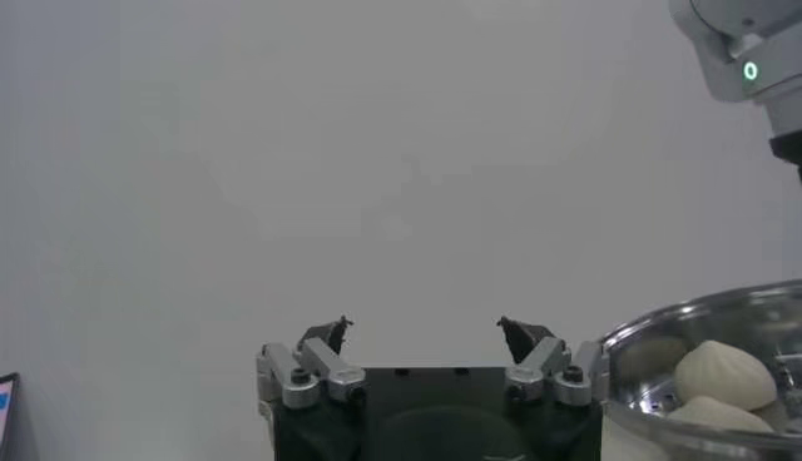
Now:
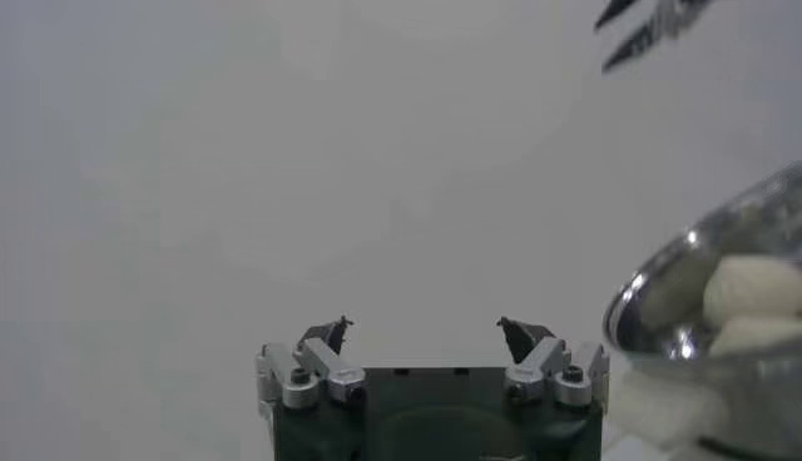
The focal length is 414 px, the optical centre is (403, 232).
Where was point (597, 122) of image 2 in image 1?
[637, 172]
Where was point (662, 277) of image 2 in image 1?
[645, 337]
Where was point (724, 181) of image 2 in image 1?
[733, 266]
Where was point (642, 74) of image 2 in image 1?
[696, 142]
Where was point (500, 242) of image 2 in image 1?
[509, 252]
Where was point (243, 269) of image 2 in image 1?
[265, 197]
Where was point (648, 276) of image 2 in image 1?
[633, 331]
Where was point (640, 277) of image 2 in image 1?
[627, 330]
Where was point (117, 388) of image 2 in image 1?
[116, 266]
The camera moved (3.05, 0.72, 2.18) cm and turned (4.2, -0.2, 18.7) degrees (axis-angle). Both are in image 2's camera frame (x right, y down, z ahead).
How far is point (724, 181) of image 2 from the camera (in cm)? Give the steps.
Match in image 1: (733, 266)
Lens distortion: small
Corrected for the turn = (733, 266) rotated by (-4.2, 0.2, -18.7) degrees = (733, 188)
Parallax in x = 733 - 724 = 9 px, too small to triangulate
Depth by eye: about 57.7 cm
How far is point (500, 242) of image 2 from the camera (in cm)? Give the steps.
Match in image 1: (509, 252)
Lens distortion: small
Corrected for the turn = (509, 252) rotated by (-4.2, 0.2, -18.7) degrees = (517, 247)
Parallax in x = 517 - 500 = 17 px
Pixels from centre = 517 - 403 = 114 px
Depth = (focal length * move right - pixels from centre * move ahead) / parallax = (414 * 3.05 - 114 * 2.18) / 17 = (1262.7 - 248.52) / 17 = 1014.18 / 17 = 59.7 cm
